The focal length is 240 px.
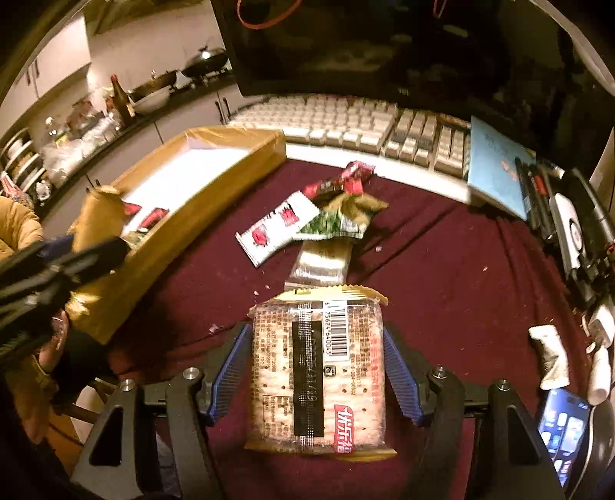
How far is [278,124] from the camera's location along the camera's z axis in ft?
1.048

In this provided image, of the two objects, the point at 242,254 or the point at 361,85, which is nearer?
the point at 242,254

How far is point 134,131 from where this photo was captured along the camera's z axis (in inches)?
26.46

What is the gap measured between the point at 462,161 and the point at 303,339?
270 mm

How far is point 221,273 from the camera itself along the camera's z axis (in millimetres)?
185

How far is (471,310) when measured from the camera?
0.142m

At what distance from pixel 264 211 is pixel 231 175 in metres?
0.051

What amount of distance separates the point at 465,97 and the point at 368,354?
0.370m

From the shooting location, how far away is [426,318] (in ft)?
0.474

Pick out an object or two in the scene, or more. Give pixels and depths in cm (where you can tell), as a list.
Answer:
- cracker pack (317, 377): 9.1 cm
- maroon tablecloth (442, 250): 17.8 cm
- white wrapper (552, 356)
- phone (563, 431)
- blue notebook (496, 165): 20.1 cm

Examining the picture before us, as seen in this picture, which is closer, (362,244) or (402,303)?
(402,303)

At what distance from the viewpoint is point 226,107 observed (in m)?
1.007

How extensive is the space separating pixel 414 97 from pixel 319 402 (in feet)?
1.319

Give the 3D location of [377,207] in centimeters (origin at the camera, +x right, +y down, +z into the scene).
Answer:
(5.0, -4.4, 17.5)

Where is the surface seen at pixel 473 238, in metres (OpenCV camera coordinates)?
(0.149, -0.025, 0.183)

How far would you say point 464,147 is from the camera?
0.774 ft

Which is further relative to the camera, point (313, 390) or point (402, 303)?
point (402, 303)

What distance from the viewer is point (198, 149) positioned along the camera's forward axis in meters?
0.360
